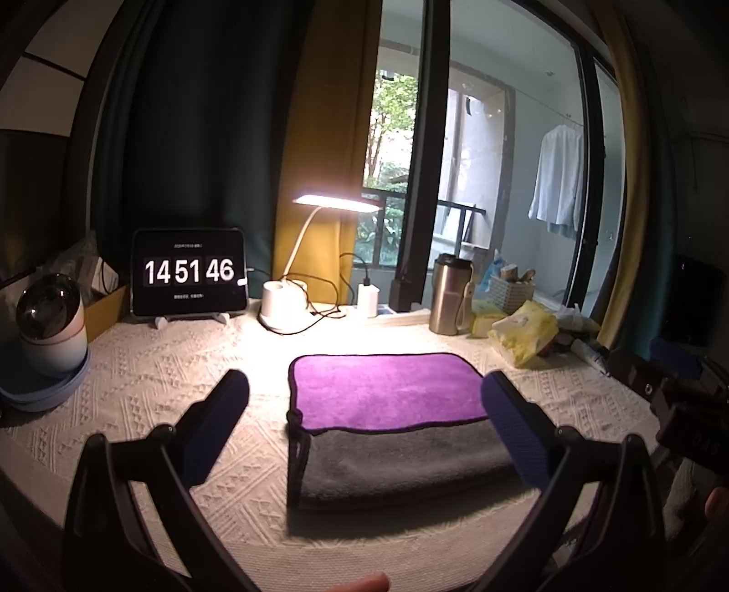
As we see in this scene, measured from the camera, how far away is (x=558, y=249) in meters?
2.030

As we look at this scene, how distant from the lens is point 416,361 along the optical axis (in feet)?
1.501

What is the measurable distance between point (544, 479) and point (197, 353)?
1.468ft

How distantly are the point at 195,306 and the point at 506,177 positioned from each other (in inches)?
99.88

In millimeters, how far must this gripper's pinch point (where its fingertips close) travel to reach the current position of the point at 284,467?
182

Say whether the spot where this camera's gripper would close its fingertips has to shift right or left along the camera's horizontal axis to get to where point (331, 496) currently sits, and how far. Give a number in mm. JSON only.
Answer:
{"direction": "left", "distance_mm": 25}

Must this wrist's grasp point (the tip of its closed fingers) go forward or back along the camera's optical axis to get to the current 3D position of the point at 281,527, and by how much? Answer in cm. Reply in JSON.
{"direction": "forward", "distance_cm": 3.1}

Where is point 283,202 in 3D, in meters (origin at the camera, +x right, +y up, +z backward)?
(-0.161, 0.187, -0.532)

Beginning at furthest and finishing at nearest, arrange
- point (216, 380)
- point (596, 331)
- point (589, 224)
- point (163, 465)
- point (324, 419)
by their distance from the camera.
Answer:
point (589, 224), point (596, 331), point (216, 380), point (324, 419), point (163, 465)

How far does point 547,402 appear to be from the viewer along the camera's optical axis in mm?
348

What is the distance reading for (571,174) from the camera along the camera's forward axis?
1377mm

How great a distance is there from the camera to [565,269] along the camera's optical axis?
76.36 inches

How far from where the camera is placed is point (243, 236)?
561 millimetres

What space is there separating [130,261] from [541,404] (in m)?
0.777

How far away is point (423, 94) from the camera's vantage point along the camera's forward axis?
2.114 ft

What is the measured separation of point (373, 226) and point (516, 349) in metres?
1.986

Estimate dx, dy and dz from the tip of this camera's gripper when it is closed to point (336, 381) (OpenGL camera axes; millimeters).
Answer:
(-36, -88, -249)

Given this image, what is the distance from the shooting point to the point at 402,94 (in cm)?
197.7

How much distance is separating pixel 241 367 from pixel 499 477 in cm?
36.5

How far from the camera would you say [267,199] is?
1.776ft

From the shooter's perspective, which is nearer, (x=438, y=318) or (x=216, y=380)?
(x=216, y=380)

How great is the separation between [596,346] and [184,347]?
865mm

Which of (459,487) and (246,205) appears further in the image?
(246,205)

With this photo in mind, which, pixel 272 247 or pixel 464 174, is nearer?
pixel 272 247

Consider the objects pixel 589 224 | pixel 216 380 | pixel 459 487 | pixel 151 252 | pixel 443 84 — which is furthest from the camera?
pixel 589 224

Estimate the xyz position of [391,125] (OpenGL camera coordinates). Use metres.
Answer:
(0.248, 1.465, -2.103)

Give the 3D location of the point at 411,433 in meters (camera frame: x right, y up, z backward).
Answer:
(0.055, -0.157, -0.284)
